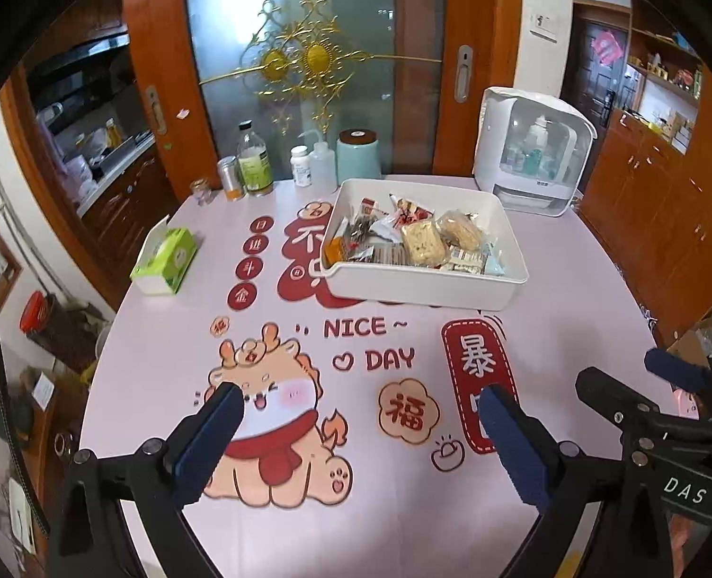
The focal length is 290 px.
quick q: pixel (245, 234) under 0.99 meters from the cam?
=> yep
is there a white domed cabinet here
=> yep
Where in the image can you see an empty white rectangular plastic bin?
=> no empty white rectangular plastic bin in view
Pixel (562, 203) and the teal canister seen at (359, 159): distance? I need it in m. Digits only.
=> 0.528
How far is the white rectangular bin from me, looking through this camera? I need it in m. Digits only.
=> 0.421
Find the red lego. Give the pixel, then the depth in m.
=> red lego not visible
